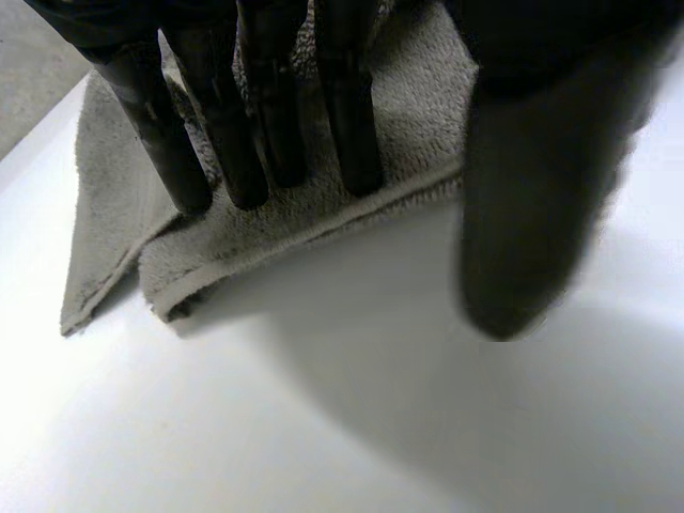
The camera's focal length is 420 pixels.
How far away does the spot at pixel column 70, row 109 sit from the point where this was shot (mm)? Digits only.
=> 534
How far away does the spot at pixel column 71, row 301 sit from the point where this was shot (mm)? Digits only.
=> 234
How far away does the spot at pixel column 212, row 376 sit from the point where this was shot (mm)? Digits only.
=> 175
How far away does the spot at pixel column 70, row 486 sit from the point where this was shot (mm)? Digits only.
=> 175
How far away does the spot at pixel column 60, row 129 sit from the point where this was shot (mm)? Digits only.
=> 495
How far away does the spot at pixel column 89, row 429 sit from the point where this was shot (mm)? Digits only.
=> 188
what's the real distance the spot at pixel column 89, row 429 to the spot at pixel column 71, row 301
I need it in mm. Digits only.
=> 79
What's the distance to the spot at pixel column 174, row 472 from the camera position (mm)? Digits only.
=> 159
